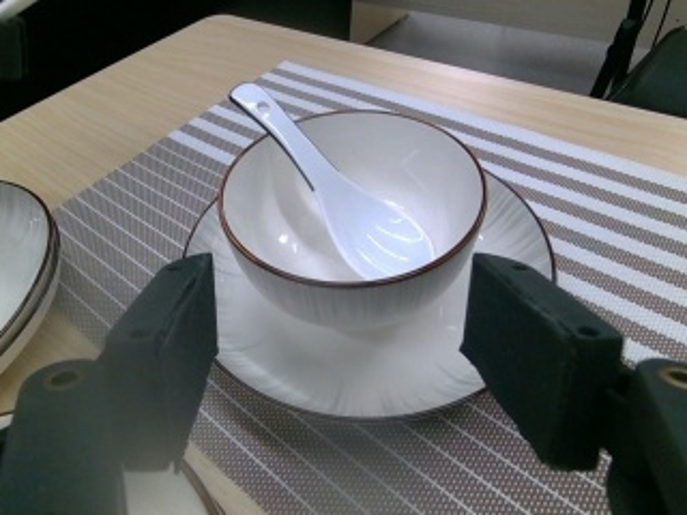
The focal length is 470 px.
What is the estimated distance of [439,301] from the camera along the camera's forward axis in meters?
0.24

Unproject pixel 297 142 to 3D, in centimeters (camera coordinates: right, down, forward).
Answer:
(-2.3, -5.6, 22.8)

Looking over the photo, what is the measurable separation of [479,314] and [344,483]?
5.28 inches

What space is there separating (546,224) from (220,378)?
0.20 meters

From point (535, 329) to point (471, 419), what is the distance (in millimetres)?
150

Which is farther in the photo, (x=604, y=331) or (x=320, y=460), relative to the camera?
(x=320, y=460)

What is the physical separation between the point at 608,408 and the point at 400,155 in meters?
0.19

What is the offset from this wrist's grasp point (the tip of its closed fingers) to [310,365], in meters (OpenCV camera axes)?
(-0.014, 0.044, 0.103)

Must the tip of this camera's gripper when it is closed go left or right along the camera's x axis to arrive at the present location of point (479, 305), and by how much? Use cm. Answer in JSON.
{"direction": "right", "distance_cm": 2.6}

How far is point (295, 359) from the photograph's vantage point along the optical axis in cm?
21.8

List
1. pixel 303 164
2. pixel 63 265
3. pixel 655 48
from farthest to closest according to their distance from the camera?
pixel 655 48 → pixel 63 265 → pixel 303 164

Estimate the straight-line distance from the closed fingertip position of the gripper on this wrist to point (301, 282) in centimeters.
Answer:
5.6

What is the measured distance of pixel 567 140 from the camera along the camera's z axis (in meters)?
0.34

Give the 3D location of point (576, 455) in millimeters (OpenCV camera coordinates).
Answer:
(34, 29, 71)

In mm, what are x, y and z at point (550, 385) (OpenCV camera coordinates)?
(30, 19, 71)

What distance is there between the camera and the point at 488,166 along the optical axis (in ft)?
1.06

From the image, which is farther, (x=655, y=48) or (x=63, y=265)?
(x=655, y=48)

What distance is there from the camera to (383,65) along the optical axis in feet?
1.41

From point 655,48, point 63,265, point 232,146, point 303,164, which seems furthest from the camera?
point 655,48

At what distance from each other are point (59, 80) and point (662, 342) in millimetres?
1496

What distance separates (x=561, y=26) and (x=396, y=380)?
146.6 cm

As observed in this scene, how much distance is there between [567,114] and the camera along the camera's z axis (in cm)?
36.1

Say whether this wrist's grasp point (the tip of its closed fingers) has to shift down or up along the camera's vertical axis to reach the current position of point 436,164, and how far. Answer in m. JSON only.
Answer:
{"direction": "up", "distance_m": 0.050}

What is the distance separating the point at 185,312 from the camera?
7.4 cm

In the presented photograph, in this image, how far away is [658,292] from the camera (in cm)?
24.9

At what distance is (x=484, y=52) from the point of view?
5.960 feet

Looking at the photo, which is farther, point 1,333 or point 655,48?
point 655,48
